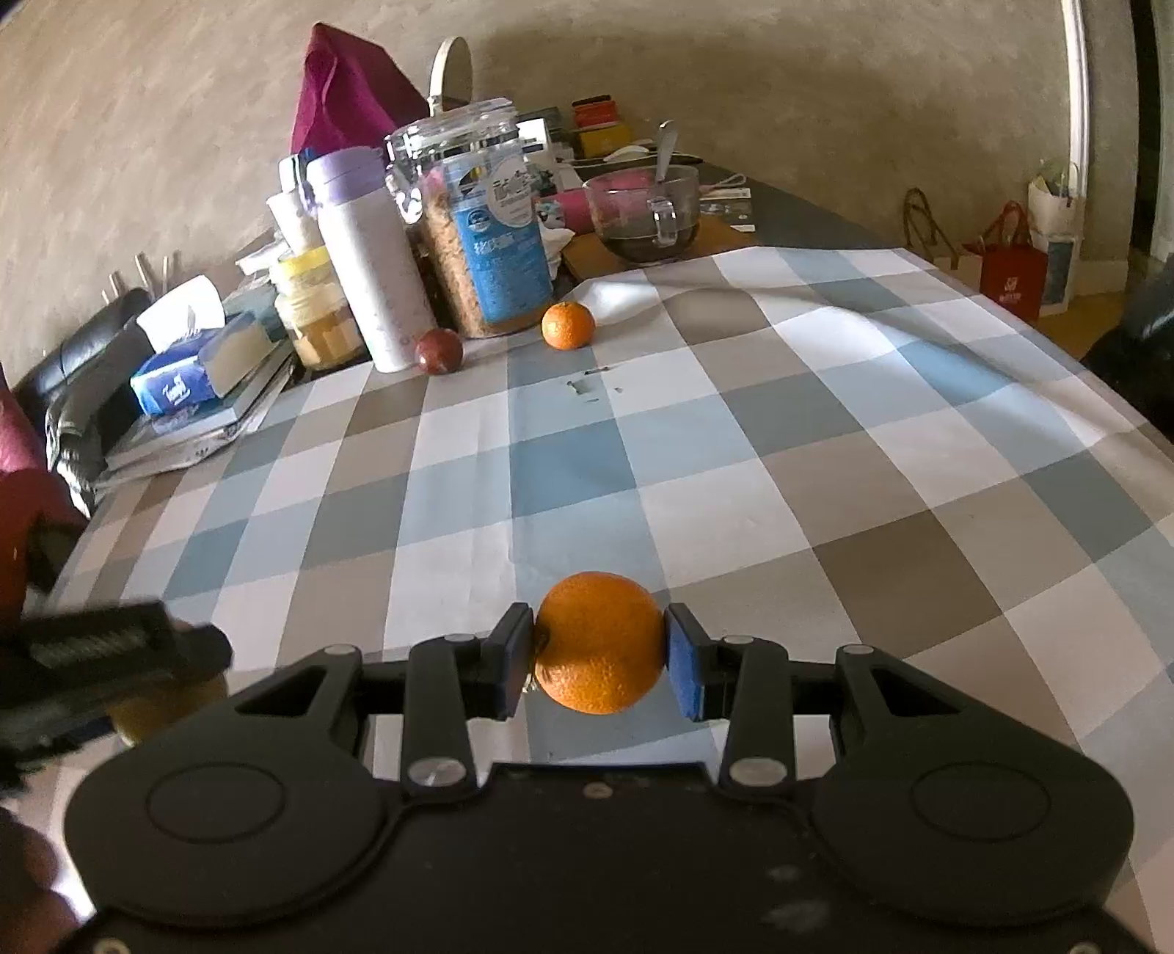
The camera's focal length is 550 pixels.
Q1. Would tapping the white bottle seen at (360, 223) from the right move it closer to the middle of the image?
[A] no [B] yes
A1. [A]

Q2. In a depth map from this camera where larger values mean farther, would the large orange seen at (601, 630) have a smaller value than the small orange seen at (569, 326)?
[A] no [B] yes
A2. [B]

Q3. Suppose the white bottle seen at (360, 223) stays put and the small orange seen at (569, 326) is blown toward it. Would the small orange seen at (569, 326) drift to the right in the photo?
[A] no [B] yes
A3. [A]

